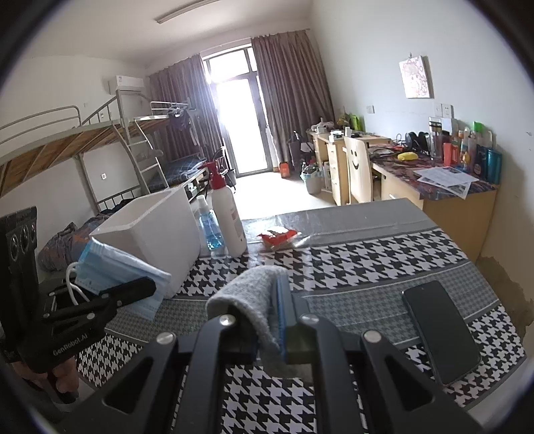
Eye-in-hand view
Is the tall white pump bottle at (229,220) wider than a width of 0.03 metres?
Yes
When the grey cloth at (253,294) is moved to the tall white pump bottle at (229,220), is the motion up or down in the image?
Up
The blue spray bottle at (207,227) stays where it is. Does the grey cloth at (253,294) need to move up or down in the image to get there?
Up
